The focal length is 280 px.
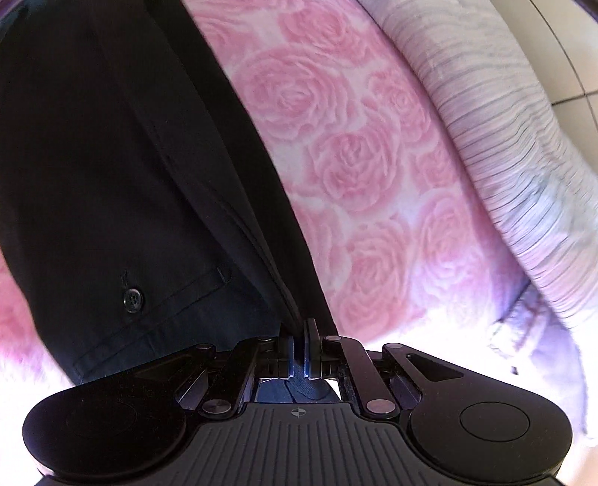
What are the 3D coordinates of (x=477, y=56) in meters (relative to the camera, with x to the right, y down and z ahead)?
(0.275, -0.300, 0.266)

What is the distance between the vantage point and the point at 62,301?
142 mm

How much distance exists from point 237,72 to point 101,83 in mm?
157

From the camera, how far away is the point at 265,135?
0.871 ft

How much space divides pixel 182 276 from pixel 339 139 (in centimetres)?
23.0

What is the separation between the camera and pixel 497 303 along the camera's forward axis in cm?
37.7

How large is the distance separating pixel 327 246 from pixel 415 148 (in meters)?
0.194

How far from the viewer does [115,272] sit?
0.157m

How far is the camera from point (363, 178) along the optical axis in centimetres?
30.6

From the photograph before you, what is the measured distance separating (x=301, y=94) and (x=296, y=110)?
0.084 feet

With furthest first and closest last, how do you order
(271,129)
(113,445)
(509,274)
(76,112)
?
(509,274) → (271,129) → (76,112) → (113,445)

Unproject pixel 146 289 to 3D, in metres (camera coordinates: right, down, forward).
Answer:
(-0.094, 0.021, 0.162)

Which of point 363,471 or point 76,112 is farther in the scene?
point 76,112

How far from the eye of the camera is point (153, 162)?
160mm

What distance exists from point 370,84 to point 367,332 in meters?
0.317

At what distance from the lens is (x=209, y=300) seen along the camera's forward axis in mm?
171

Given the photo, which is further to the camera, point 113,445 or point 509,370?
point 509,370

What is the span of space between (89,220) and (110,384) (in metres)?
0.142

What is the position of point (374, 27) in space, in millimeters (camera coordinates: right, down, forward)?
(120, -337, 293)

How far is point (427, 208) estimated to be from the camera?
0.337m

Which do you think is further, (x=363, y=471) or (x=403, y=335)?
(x=403, y=335)

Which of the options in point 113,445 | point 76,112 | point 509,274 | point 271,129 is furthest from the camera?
point 509,274

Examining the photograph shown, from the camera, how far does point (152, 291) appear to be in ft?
0.534
